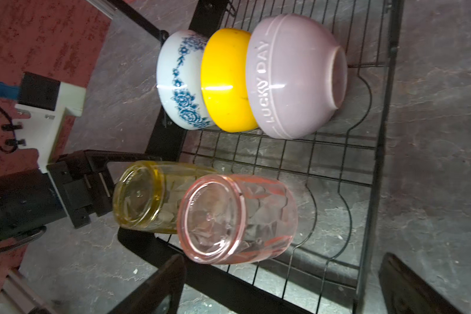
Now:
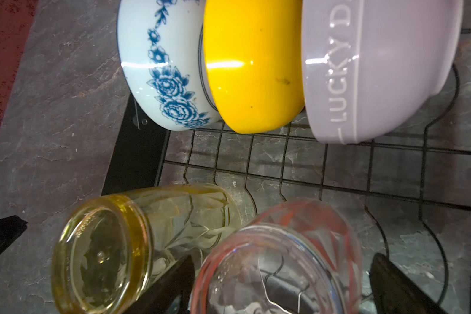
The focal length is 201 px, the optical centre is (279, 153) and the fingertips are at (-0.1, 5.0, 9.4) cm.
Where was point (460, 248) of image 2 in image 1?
[362, 219]
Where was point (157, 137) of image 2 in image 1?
[177, 134]
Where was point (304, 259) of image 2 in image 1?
[230, 188]
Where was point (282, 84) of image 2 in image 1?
[245, 100]
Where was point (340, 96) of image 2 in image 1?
[267, 107]
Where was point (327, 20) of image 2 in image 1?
[255, 69]
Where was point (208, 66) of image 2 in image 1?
[202, 90]
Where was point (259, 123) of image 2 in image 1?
[234, 124]
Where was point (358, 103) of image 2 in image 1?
[277, 111]
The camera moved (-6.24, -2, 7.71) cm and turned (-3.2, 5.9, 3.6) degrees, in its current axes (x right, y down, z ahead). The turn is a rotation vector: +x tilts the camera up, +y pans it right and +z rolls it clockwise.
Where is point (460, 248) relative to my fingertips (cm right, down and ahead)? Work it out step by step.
Match in image 1: (362, 219)
Lens distortion: small
With the camera's turn undone = (362, 219) rotated by (3.2, -5.9, -3.6) degrees = (341, 200)
Parallax in x = 341 - 460 = -119 px
Pixels from centre = 341 - 279 = 62 px
Depth = (focal length × move right - pixels from centre × move ahead) / parallax = (201 × (-6.24) - 62 × 7.71) / (-119) = (-1254.24 - 478.02) / (-119) = -1732.26 / (-119) = 14.6 cm
Right of the camera ≈ 13.2 cm
Down from the camera ≈ 6.4 cm
From the fingertips = (right, down, depth) - fingertips = (13.2, 6.4, 14.6) - (-0.1, 5.0, 9.4) = (13.3, 1.4, 5.2) cm
Between the fingers? no
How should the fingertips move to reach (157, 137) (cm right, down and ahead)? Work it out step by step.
Match in image 1: (177, 134)
Lens distortion: small, but non-square pixels can throw off triangulation
Depth ≈ 21.0 cm
Right of the camera = (x - centre x) × depth / focal length = (157 - 279) × 21.0 / 201 = -12.7 cm
Down from the camera = (y - centre y) × depth / focal length = (137 - 153) × 21.0 / 201 = -1.7 cm
From the fingertips = (right, down, depth) - fingertips = (-12.7, -1.7, 21.0) - (-0.1, 5.0, 9.4) = (-12.6, -6.7, 11.6) cm
Between the fingers? no
